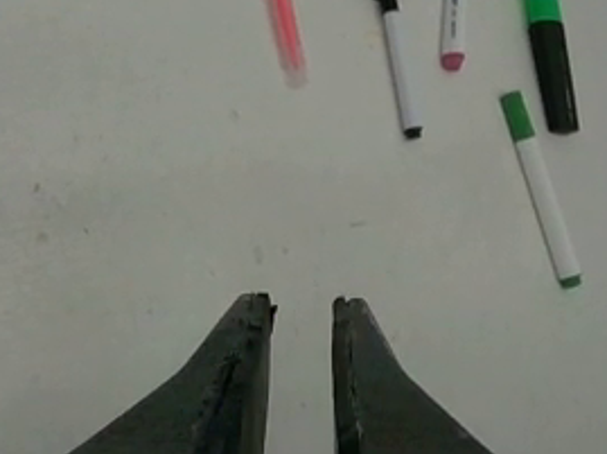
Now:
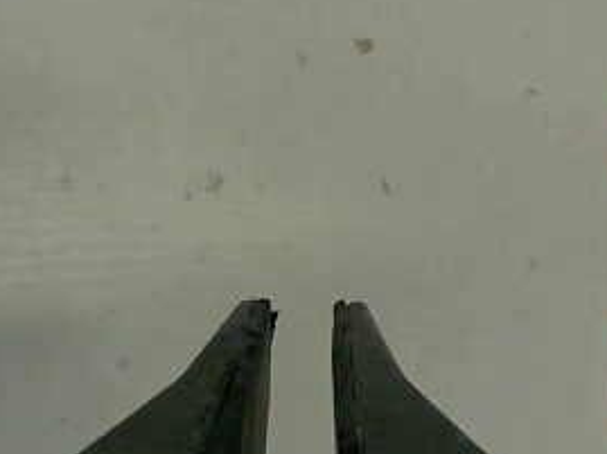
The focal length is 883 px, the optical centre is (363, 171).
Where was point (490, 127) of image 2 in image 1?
out of view
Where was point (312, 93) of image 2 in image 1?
out of view
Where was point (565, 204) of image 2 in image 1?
out of view
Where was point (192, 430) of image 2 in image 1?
on the gripper
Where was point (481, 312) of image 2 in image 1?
out of view
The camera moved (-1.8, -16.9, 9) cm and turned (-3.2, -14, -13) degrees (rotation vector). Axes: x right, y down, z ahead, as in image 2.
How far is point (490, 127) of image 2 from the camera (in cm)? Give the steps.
Match in image 1: out of view, so can't triangulate
Depth by eye ≈ 31.7 cm
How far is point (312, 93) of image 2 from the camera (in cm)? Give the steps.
Match in image 1: out of view, so can't triangulate
Depth by eye ≈ 28.3 cm
